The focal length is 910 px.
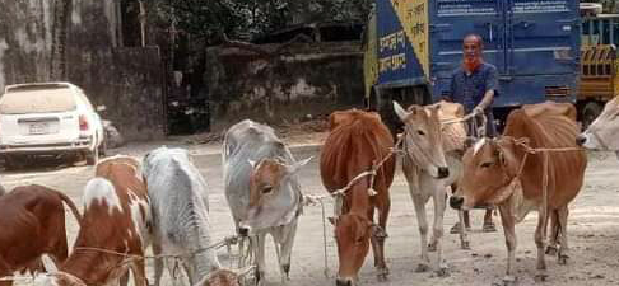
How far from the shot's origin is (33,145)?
15.5 meters

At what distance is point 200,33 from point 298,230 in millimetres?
15195

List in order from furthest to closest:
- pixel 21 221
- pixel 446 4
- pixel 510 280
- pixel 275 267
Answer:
pixel 446 4 > pixel 275 267 > pixel 510 280 > pixel 21 221

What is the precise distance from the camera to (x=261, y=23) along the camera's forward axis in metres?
24.5

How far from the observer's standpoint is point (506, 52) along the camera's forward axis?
13.0 meters

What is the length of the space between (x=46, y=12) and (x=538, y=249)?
55.3ft

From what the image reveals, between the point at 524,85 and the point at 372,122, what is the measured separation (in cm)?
650

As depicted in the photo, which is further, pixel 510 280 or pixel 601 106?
pixel 601 106

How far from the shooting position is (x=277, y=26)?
81.2 ft

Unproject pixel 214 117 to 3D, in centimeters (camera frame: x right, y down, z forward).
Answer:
(-235, -62, 2244)

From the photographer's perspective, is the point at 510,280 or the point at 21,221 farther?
the point at 510,280

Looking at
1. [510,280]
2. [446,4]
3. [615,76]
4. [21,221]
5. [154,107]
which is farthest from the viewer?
[154,107]

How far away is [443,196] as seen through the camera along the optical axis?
7367 millimetres

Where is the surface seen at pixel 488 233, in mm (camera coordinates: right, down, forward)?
(1770, 897, 8939)

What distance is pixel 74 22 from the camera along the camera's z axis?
2141 cm

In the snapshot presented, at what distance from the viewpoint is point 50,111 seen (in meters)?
15.7

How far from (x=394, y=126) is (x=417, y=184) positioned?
980 cm

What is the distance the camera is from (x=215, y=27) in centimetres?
2378

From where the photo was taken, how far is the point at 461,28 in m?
13.0

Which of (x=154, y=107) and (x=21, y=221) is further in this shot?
(x=154, y=107)

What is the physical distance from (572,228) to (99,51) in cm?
1495

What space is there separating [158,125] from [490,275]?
51.8 ft

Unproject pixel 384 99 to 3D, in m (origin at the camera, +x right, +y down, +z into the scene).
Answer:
(1.44, -0.83, 17.59)
